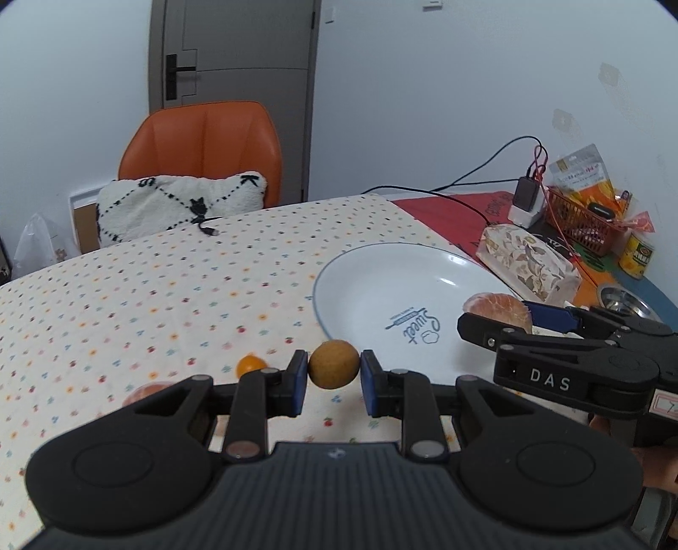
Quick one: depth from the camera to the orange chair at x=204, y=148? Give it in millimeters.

It's roughly 798 millimeters from the lens.

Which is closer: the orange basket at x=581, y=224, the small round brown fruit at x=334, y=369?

The small round brown fruit is closer.

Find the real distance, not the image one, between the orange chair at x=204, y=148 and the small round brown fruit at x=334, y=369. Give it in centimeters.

Roughly 87.0 centimeters in a straight line.

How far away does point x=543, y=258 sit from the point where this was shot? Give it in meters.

I'd estimate 0.328 meters.

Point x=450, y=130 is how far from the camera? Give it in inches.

Around 36.5 inches.

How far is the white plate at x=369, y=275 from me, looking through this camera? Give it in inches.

Looks like 13.2 inches.

